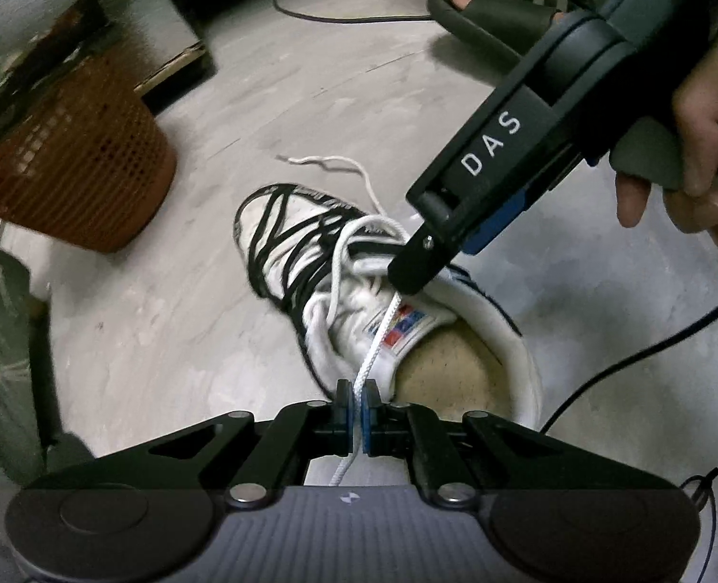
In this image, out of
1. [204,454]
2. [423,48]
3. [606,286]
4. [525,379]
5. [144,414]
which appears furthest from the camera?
[423,48]

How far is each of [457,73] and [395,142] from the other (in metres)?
0.135

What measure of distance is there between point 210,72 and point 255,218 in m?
0.391

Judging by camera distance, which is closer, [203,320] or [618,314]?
[618,314]

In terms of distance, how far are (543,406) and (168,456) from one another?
25.7 cm

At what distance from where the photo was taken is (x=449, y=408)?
9.49 inches

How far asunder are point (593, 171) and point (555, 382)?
0.690 feet

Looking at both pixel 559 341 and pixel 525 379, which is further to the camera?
pixel 559 341

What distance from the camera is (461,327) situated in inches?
9.99

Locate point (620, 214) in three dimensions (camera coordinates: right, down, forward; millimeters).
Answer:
(102, -31, 109)

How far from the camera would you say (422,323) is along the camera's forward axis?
0.651 ft

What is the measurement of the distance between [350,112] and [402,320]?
0.274 meters

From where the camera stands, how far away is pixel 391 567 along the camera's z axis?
4.1 centimetres

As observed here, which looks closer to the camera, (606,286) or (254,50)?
(606,286)

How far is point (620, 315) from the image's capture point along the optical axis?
243 millimetres

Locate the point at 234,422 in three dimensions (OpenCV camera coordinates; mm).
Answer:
(-34, 36, 89)

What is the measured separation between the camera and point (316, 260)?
0.713ft

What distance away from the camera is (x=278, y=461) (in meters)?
0.070

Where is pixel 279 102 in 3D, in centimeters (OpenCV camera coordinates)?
(-9.8, -23.8, 39.6)

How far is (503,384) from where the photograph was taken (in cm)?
23.6

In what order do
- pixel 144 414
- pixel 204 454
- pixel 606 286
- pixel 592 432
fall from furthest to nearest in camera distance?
pixel 144 414 > pixel 606 286 > pixel 592 432 > pixel 204 454

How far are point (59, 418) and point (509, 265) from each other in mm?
570

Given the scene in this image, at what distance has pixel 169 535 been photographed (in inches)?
1.66
